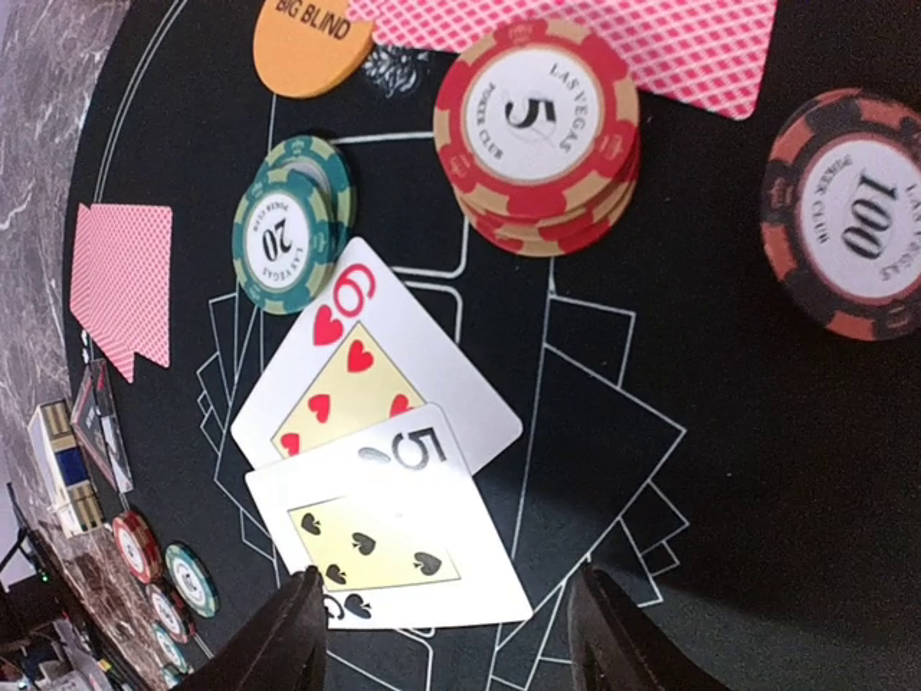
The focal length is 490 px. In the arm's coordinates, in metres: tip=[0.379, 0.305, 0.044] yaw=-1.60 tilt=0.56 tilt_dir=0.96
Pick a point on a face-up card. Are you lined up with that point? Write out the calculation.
Face-up card: at (379, 507)
Spot straight below the gripper: (496, 543)
Error right in the image: about -0.035 m
Error up in the image: about 0.002 m
Image right, in the arm's axes = (cos(yaw), sin(yaw)) = (cos(-1.60), sin(-1.60)) = (-0.029, -1.000)
Image up, in the arm's axes = (-sin(yaw), cos(yaw)) = (1.000, -0.029)
Move = error right * image right + error up * image up = -0.035 * (-0.029, -1.000) + 0.002 * (1.000, -0.029) = (0.003, 0.035) m
Target = tip + move = (0.379, 0.305) + (0.003, 0.035) = (0.382, 0.340) m
Distance to move = sqrt(0.003^2 + 0.035^2) = 0.035 m
Lined up (within 0.02 m)? 0.035 >= 0.02, so no
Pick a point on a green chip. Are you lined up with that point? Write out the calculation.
Green chip: at (282, 226)
Spot straight below the gripper: (496, 543)
Error right in the image: about -0.058 m
Error up in the image: about 0.079 m
Image right, in the arm's axes = (cos(yaw), sin(yaw)) = (cos(-1.60), sin(-1.60)) = (-0.029, -1.000)
Image up, in the arm's axes = (-sin(yaw), cos(yaw)) = (1.000, -0.029)
Move = error right * image right + error up * image up = -0.058 * (-0.029, -1.000) + 0.079 * (1.000, -0.029) = (0.081, 0.056) m
Target = tip + move = (0.379, 0.305) + (0.081, 0.056) = (0.460, 0.361) m
Distance to move = sqrt(0.081^2 + 0.056^2) = 0.098 m
Lined up (within 0.02 m)? 0.098 >= 0.02, so no
